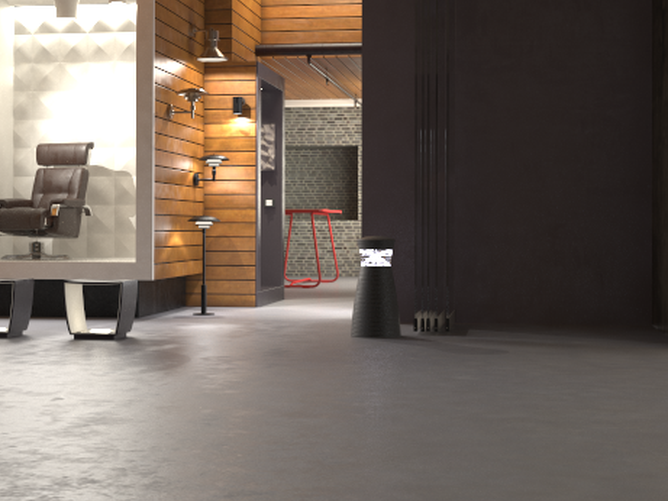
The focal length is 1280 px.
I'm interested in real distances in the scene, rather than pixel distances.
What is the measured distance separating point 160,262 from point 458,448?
6.49 meters

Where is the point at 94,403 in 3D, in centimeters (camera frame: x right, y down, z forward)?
(-102, 65, 548)

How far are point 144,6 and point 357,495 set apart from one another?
7.41 meters

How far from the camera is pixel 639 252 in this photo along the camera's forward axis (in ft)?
32.7

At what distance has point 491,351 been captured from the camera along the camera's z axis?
7.87m

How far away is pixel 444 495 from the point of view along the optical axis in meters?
3.63

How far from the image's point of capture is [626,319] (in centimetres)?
1001

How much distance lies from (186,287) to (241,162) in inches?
50.7

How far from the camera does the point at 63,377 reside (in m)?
6.43

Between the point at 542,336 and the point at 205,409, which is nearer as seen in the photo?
the point at 205,409

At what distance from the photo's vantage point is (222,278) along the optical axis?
39.6 feet

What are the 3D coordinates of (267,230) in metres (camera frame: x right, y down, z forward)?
(-0.69, -0.20, 13.30)

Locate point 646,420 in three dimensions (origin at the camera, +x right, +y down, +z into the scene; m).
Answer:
(1.22, 0.67, 5.06)

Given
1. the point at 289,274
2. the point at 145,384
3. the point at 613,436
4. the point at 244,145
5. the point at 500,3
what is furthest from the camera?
the point at 289,274

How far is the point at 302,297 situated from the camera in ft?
45.2

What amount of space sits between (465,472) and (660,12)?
6.26 meters

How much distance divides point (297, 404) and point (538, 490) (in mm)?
1903

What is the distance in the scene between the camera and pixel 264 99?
1328 cm

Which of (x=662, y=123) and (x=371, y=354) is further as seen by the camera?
(x=662, y=123)

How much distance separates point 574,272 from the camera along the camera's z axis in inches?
396

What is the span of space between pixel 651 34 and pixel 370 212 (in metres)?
2.58

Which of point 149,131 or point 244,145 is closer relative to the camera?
point 149,131

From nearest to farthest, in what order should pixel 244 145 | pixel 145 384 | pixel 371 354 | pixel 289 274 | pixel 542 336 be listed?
pixel 145 384 → pixel 371 354 → pixel 542 336 → pixel 244 145 → pixel 289 274
